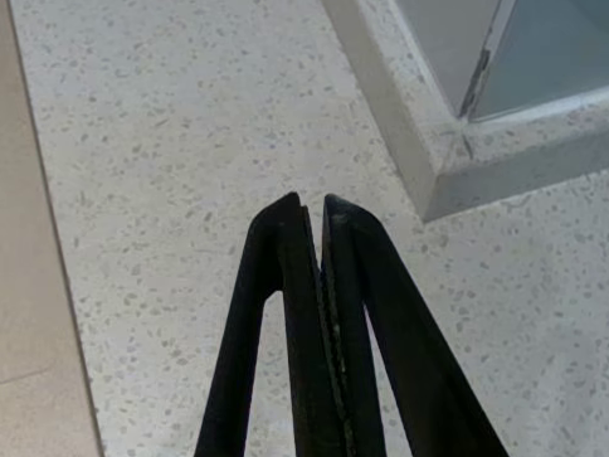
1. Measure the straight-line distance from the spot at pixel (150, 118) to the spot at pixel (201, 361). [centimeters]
Approximately 12.4 centimeters.
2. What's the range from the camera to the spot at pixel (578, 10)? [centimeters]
Approximately 28.9 centimeters.
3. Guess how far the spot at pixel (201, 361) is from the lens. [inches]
Approximately 13.1 inches.
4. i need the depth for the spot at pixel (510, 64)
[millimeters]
Approximately 305 millimeters.
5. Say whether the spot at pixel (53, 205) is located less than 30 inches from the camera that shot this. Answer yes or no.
Yes.
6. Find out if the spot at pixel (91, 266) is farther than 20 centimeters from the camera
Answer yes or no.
Yes.
